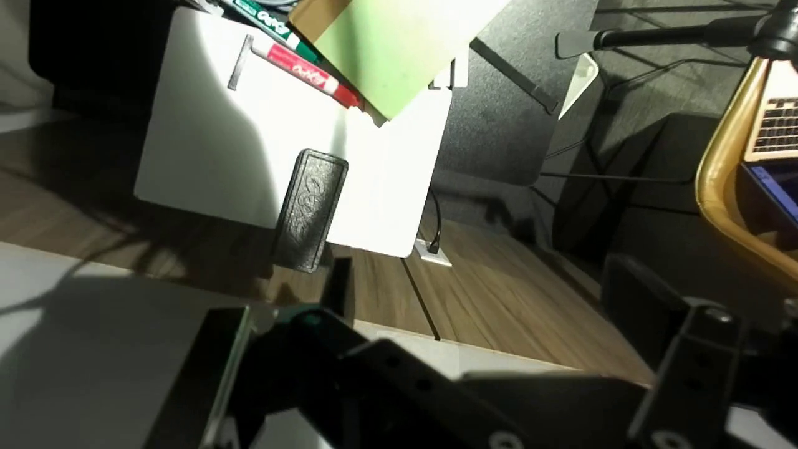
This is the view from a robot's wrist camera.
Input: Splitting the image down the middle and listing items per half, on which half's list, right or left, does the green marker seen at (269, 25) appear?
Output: left
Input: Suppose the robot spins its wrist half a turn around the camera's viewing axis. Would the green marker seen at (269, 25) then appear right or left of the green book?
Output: right
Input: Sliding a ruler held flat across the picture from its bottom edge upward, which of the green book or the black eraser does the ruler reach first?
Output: the black eraser
